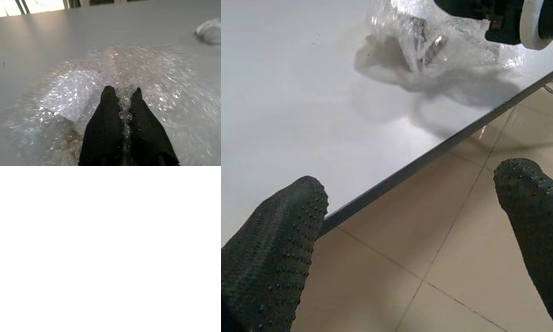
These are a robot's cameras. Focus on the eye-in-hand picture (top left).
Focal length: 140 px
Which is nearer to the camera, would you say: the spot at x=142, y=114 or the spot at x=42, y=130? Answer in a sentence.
That would be the spot at x=142, y=114.

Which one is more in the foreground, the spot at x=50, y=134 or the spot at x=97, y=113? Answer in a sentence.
The spot at x=97, y=113 sits closer.

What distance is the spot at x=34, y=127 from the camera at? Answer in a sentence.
The depth is 13.6 cm.

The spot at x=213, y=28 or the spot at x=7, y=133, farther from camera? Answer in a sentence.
I think the spot at x=213, y=28.

